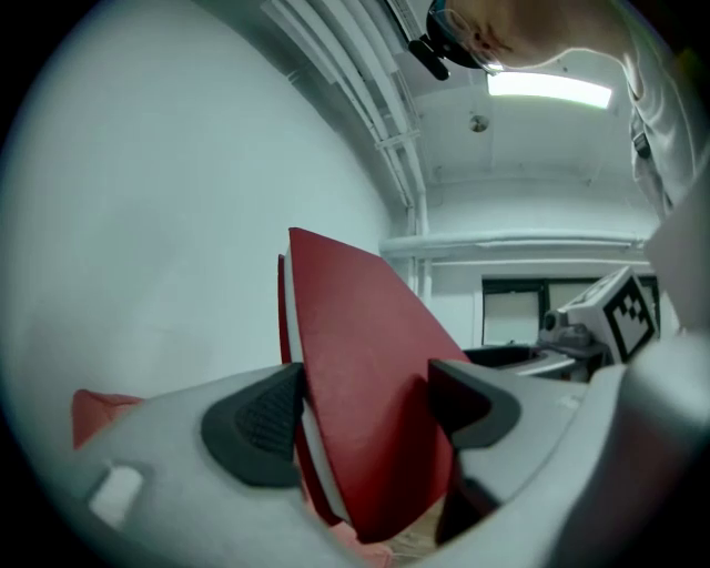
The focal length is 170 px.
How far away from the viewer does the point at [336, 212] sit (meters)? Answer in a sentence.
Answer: It's 1.16 m away.
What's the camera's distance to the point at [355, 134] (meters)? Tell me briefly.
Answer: Maybe 1.34 m.
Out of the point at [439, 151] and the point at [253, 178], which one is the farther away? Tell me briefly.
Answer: The point at [439, 151].
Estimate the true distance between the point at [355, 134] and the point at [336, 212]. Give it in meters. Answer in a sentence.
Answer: I'd say 0.98 m.
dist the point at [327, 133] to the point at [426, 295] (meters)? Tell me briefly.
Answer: Approximately 1.78 m.
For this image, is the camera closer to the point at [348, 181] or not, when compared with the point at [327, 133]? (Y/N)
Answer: N
